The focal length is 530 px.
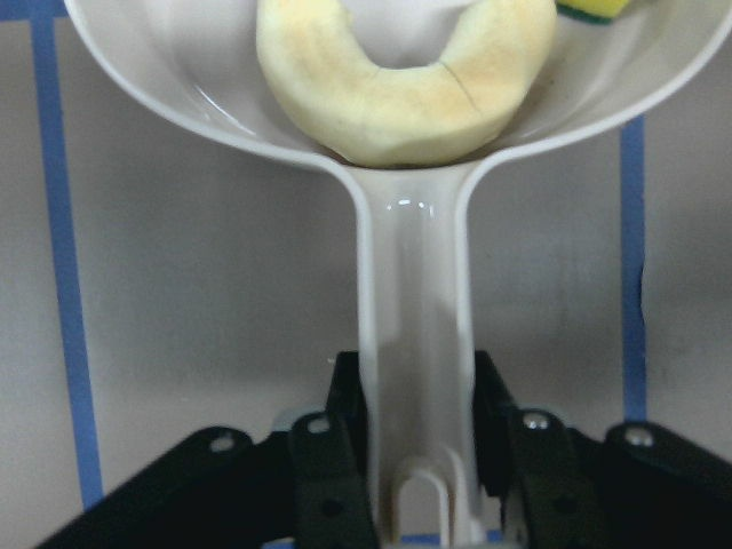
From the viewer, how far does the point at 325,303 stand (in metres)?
0.224

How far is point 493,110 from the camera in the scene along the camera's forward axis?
6.74 inches

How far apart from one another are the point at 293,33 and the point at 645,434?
0.150 metres

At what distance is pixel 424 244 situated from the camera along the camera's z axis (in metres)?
0.149

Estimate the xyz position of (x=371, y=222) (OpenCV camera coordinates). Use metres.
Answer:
(0.000, -0.014, 0.146)

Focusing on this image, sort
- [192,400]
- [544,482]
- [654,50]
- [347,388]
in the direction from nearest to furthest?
[544,482]
[347,388]
[654,50]
[192,400]

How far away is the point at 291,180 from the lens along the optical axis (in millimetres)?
225

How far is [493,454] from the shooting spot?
118 millimetres

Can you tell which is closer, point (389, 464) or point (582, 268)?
point (389, 464)

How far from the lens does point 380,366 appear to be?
0.141m

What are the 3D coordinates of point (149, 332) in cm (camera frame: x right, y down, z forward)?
(-9.4, 2.5, 22.4)

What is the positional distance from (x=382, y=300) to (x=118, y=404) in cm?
14.3

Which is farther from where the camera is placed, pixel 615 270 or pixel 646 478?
pixel 615 270

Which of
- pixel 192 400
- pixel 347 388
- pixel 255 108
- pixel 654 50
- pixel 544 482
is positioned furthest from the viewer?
pixel 192 400

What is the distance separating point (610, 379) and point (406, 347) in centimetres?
12.4

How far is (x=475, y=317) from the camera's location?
0.224 meters

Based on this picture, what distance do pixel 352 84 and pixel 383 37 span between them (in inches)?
1.65

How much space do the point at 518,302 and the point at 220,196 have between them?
0.135 meters

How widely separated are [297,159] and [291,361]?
0.104 meters

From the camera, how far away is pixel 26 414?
223 mm

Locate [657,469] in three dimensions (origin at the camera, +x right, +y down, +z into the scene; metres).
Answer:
(0.052, 0.036, 0.096)

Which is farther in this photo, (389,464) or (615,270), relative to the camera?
(615,270)

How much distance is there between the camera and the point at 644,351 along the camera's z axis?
0.225 meters
